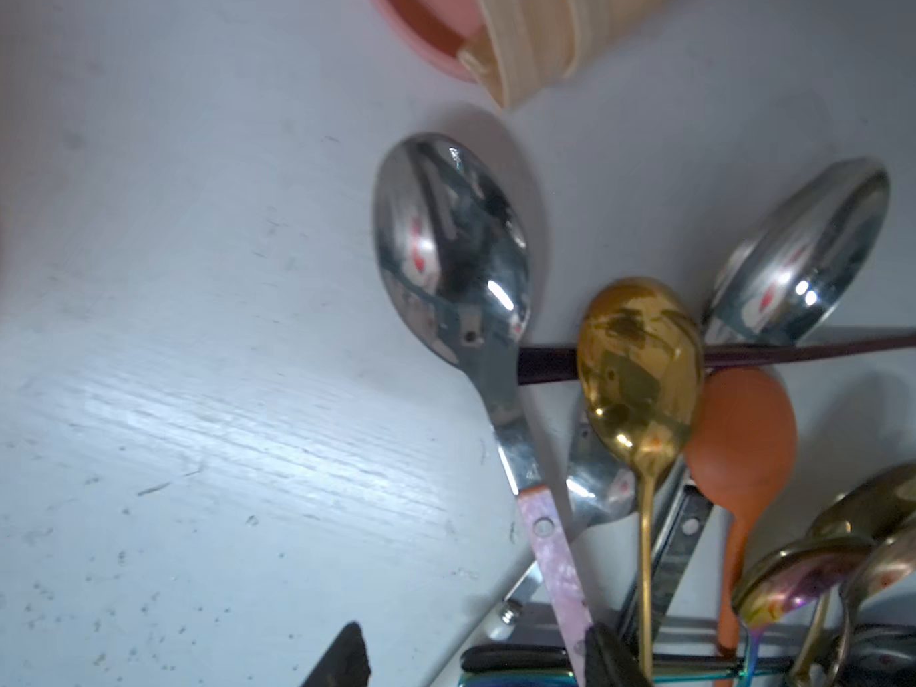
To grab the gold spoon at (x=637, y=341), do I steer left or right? right
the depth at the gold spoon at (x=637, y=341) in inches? 5.1 inches
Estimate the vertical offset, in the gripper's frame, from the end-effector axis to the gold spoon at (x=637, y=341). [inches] 1.6 inches up
